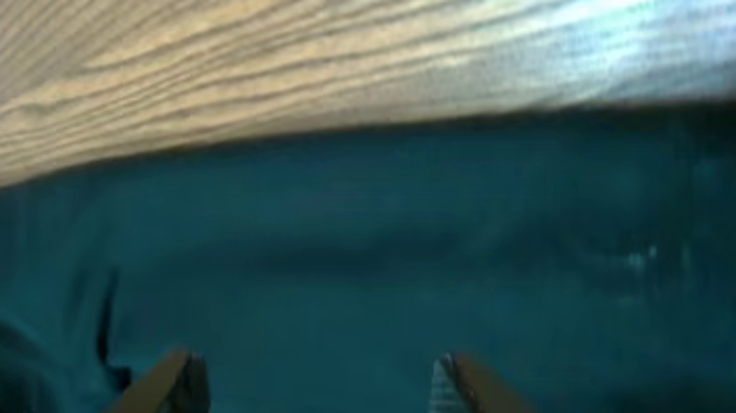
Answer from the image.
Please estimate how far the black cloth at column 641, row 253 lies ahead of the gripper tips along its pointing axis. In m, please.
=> ~0.092 m
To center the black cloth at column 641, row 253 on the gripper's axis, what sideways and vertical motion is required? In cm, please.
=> right by 9.3 cm, down by 4.0 cm
